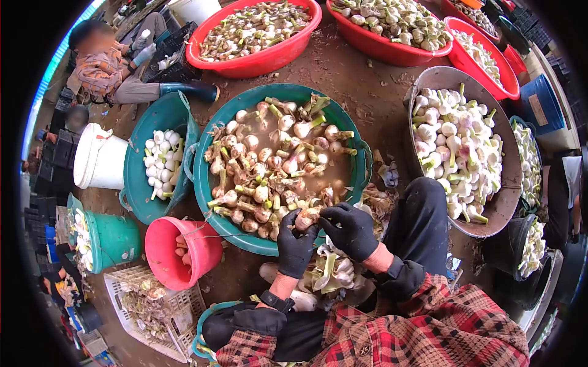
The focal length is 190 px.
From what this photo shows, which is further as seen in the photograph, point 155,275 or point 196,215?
point 196,215

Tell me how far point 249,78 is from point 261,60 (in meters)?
0.17

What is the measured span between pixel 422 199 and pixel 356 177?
8.15 inches

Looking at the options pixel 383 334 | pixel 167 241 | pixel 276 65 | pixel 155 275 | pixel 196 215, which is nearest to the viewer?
pixel 383 334

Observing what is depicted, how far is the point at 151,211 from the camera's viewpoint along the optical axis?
631 mm

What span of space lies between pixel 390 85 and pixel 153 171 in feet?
3.90

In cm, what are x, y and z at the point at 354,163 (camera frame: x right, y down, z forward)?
(14.0, -7.6, 54.5)

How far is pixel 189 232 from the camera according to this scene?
0.48 m

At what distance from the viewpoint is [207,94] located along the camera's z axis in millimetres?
693

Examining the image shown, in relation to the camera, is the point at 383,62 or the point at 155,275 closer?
the point at 155,275

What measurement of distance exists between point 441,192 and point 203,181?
70.4cm

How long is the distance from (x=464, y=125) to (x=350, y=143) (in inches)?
16.72

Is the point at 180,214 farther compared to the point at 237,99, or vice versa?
the point at 180,214

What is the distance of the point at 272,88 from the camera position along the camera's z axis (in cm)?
56.1

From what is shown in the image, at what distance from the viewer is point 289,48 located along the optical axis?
0.61 metres

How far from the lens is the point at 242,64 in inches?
23.82

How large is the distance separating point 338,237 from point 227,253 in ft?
1.79

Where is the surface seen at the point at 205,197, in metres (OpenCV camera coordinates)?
(-0.337, 0.028, 0.559)

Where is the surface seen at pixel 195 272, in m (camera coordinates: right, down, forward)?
(-0.343, 0.256, 0.467)

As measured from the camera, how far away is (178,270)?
56.5 centimetres

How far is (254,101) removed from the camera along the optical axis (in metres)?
0.58

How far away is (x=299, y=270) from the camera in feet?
1.05

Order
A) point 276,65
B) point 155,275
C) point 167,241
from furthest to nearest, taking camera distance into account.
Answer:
point 276,65, point 167,241, point 155,275
